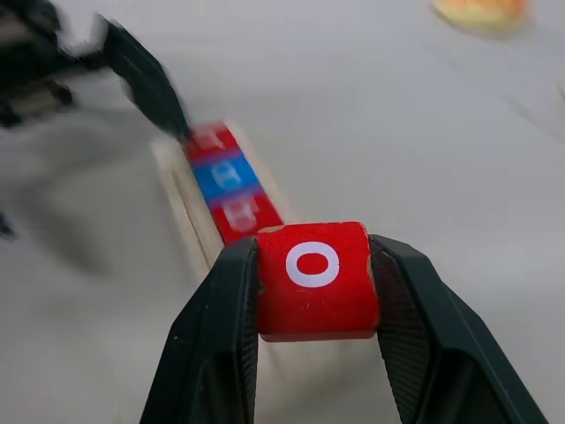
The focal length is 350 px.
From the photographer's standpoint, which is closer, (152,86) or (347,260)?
(347,260)

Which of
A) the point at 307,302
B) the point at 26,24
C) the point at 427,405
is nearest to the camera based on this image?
the point at 427,405

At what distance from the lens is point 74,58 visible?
6.75 inches

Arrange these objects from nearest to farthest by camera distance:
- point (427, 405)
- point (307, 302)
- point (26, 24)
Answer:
1. point (427, 405)
2. point (307, 302)
3. point (26, 24)

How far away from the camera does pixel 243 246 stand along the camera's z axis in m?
0.090

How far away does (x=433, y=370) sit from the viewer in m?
0.060

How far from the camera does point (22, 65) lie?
159 mm

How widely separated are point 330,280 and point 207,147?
0.148 metres

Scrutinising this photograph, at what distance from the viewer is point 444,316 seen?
6.3 centimetres

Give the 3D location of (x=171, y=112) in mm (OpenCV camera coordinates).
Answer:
(-48, -43, 156)

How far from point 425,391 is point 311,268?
1.45 inches

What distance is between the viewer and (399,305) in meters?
0.072

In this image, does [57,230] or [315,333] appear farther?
[57,230]

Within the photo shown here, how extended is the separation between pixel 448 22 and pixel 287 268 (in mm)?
430

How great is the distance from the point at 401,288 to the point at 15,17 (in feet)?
0.622

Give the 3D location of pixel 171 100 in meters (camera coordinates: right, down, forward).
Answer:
(-0.049, -0.050, 0.158)

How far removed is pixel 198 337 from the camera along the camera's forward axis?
0.201ft

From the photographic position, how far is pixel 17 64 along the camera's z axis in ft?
0.516

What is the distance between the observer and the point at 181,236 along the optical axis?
182mm

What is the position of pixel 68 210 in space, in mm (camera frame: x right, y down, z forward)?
(-115, 0, 190)

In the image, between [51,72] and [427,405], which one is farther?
[51,72]

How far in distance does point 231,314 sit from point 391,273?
0.120 ft
